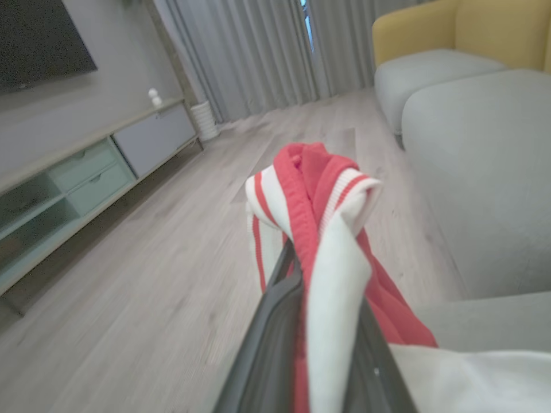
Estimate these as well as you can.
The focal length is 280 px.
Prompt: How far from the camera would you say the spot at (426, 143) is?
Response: 0.893 metres

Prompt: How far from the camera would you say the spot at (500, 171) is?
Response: 0.538 metres

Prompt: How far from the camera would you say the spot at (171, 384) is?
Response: 0.798 metres

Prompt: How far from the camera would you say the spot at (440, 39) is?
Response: 2.016 metres

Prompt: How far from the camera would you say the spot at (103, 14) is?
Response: 2.378 metres

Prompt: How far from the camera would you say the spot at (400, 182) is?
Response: 1.277 metres

